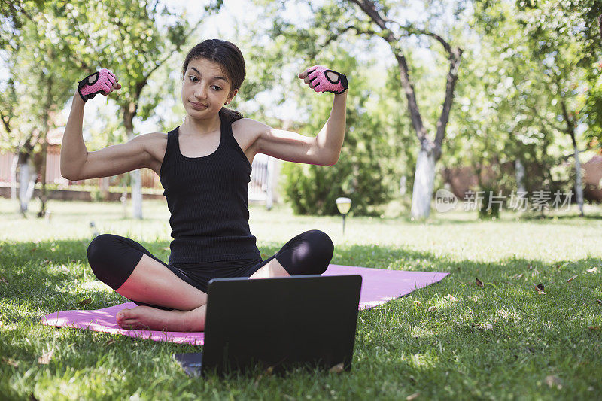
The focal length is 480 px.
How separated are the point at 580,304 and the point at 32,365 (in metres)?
2.91

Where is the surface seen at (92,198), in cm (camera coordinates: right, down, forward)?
(-723, -5, 1683)

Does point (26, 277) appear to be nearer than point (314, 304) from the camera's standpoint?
No

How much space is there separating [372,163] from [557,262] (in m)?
7.96

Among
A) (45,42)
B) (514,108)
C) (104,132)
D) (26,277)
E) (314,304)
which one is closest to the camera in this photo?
(314,304)

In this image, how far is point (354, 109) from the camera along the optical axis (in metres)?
12.3

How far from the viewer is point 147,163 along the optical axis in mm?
2430

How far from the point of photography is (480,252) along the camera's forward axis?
532 centimetres

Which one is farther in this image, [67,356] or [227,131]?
[227,131]

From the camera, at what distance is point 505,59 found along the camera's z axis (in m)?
9.38

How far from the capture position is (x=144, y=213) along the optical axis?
495 inches

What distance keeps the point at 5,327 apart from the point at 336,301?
161 centimetres

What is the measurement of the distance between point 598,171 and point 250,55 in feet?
48.7

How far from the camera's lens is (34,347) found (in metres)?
1.96

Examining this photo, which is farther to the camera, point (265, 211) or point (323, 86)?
point (265, 211)

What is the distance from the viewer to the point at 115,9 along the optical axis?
7.31 metres

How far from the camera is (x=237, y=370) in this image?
170 cm

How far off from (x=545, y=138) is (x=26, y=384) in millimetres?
13469

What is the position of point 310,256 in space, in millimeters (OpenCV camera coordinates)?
(41, 245, 2133)

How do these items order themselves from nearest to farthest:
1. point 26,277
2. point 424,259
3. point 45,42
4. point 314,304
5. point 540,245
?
point 314,304 < point 26,277 < point 424,259 < point 540,245 < point 45,42

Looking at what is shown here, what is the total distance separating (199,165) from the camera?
229cm

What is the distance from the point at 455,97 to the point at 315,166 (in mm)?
7073

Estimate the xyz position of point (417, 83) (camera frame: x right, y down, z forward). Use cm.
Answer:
(450, -455, 1875)
